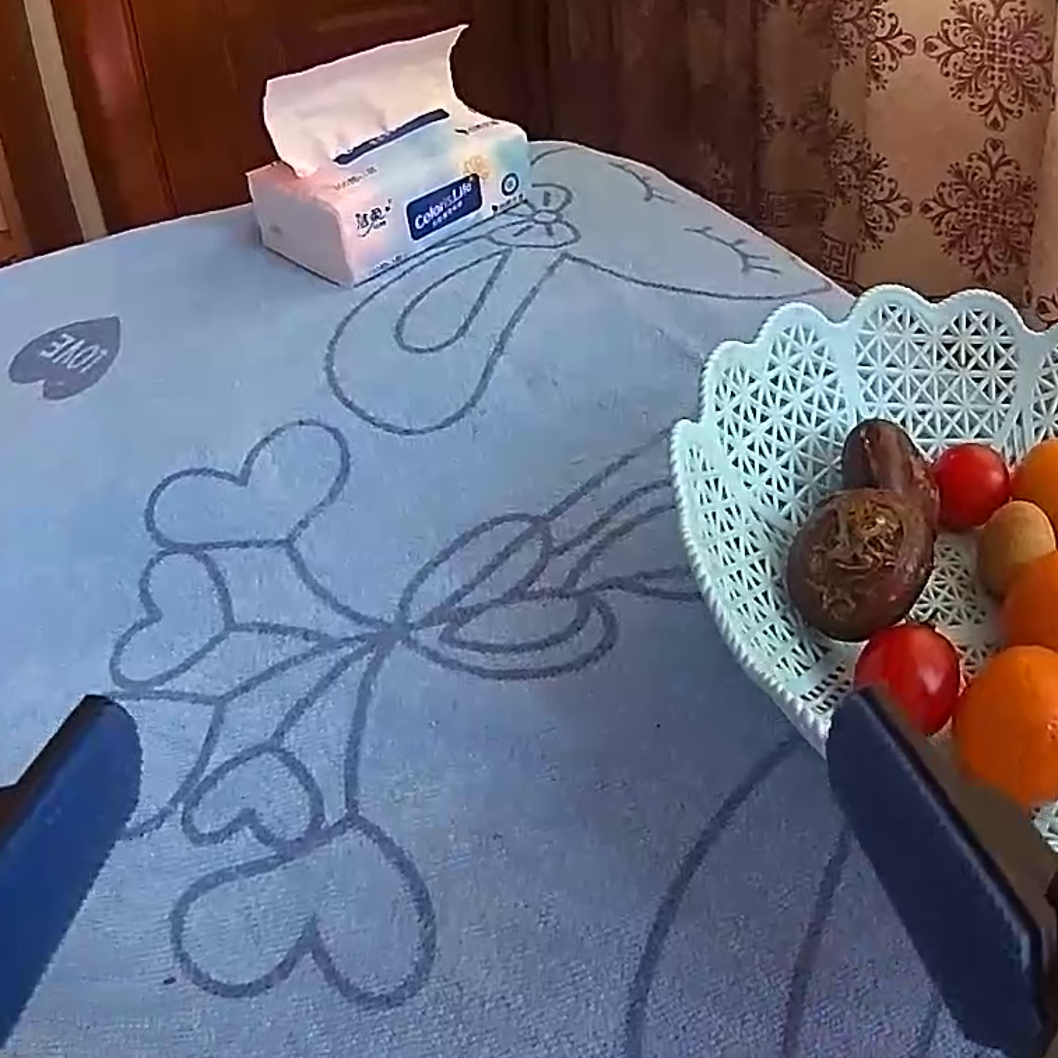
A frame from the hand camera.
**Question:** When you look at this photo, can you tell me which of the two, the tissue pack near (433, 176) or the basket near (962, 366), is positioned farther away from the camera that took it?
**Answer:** the tissue pack

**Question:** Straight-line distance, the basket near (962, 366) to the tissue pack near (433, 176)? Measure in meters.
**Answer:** 0.266 m

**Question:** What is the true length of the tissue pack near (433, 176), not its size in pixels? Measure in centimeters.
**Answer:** 14.9 cm

